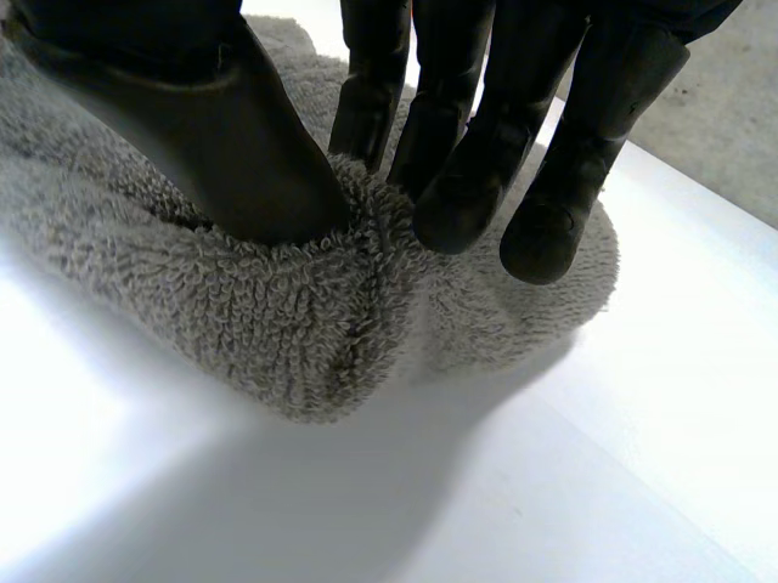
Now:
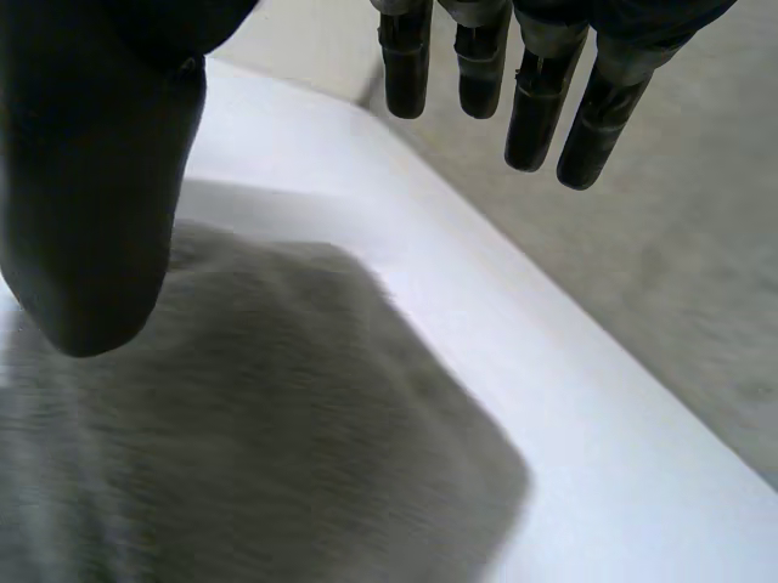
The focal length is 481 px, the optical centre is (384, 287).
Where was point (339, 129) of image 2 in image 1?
out of view
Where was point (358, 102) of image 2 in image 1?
out of view
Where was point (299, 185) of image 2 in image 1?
out of view
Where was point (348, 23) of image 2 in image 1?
out of view
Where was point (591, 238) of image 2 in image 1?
out of view
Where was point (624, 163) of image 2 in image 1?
out of view
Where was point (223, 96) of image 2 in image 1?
out of view
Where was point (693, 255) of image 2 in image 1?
out of view
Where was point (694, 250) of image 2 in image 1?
out of view
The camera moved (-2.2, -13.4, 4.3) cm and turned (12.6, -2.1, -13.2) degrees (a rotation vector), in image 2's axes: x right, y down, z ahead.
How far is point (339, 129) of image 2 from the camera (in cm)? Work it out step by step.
Match in image 1: out of view, so can't triangulate
Depth by eye ≈ 72.2 cm
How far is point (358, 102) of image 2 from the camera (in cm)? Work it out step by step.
Match in image 1: out of view, so can't triangulate
Depth by eye ≈ 90.9 cm
